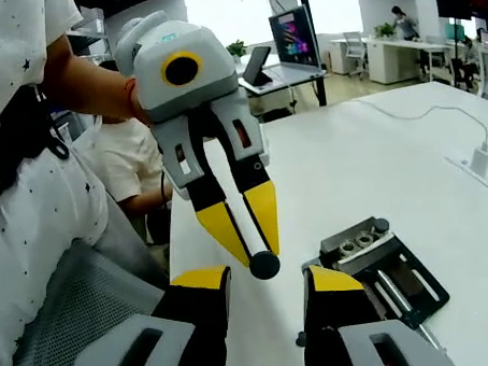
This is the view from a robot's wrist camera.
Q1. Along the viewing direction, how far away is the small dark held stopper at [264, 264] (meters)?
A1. 0.12 m

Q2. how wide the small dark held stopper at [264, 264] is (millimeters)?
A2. 18 mm

